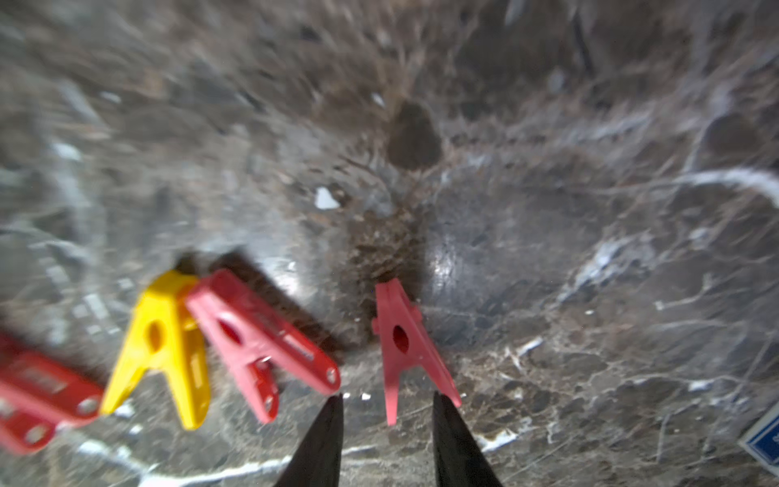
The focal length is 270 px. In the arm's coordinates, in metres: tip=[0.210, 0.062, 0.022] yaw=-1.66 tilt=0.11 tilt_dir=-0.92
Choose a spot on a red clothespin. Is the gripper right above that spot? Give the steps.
Red clothespin: pixel (400, 337)
Where the gripper would land: (386, 396)
Offset right in the image ≈ 0.005 m
Offset up in the image ≈ 0.023 m
Image right, in the arm's axes = (cos(yaw), sin(yaw)) = (cos(-1.66), sin(-1.66)) = (-0.089, -0.996)
Image up, in the arm's axes = (-sin(yaw), cos(yaw)) = (0.996, -0.089)
Move = offset right · image right + offset up · image up = 0.005 · (-0.089, -0.996) + 0.023 · (0.996, -0.089) = (0.022, -0.007) m
New position = tip + move = (0.210, 0.062) + (0.022, -0.007) = (0.232, 0.055) m
Length of the move = √(0.022² + (-0.007)²) = 0.023 m
Lined up (within 0.02 m)? 0.023 ≥ 0.02, so no
